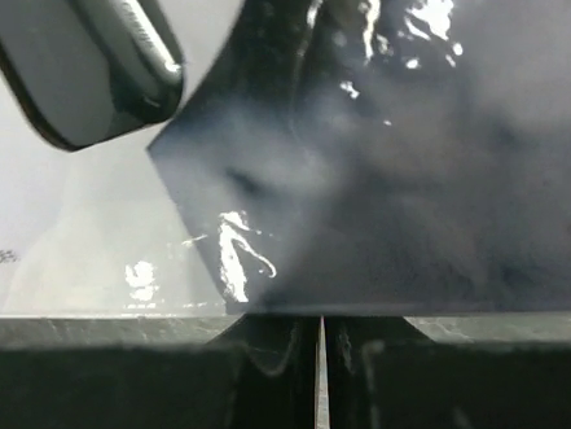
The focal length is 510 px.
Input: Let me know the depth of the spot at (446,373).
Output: roughly 33mm
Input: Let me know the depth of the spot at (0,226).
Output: roughly 148mm
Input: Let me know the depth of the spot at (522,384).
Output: roughly 32mm
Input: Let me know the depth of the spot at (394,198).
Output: roughly 90mm
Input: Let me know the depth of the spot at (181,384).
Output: roughly 34mm
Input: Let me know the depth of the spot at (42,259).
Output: roughly 146mm
